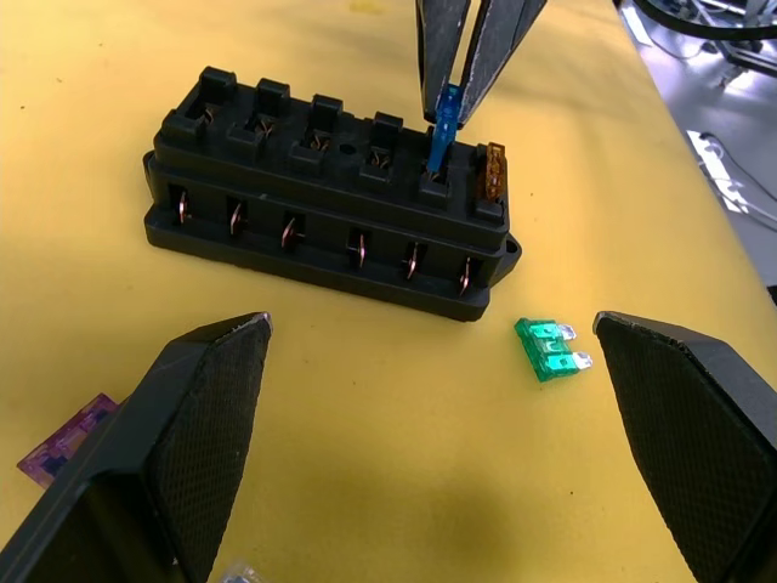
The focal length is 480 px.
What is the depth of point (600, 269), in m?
0.154
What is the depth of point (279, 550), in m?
0.087
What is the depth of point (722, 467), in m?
0.063
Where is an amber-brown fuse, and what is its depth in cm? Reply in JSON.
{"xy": [494, 171], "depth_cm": 12.5}
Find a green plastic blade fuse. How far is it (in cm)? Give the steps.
Position in the image: (551, 347)
Edge pixels: (541, 320), (567, 376)
Apparent size = sqrt((567 - 541)**2 + (376 - 320)**2) = 62 px
Actual size ~ 1.7 cm
Depth = focal length * actual size / apparent size = 480 * 1.7 / 62 = 13.2 cm
